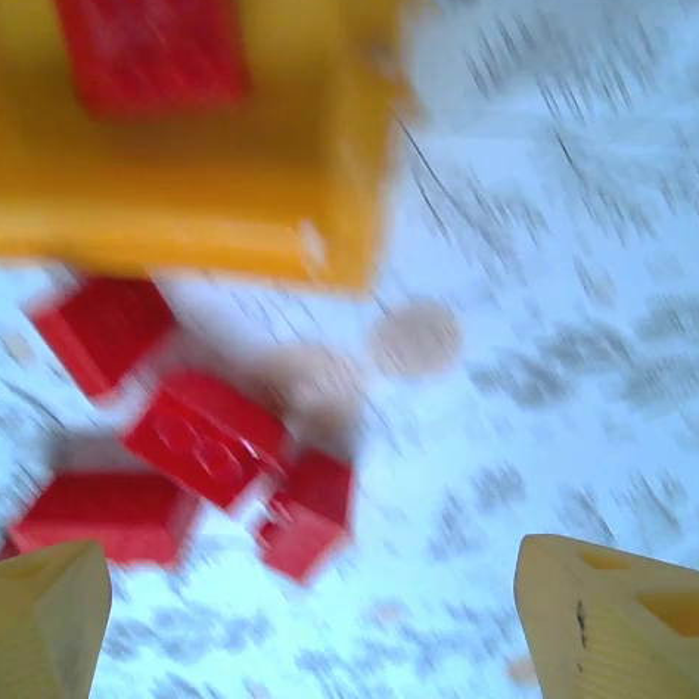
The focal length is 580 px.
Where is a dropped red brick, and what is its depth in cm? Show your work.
Position in the image: (146, 52)
Edges: (70, 53), (244, 53)
Apparent span = 244 − 70 = 174 px
Actual span ≈ 4.2 cm
Depth = focal length × actual span ÷ apparent span = 580 × 4.2 ÷ 174 = 14.0 cm
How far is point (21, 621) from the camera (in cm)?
6.7
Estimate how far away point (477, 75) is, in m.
0.148
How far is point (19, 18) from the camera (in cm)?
15.2
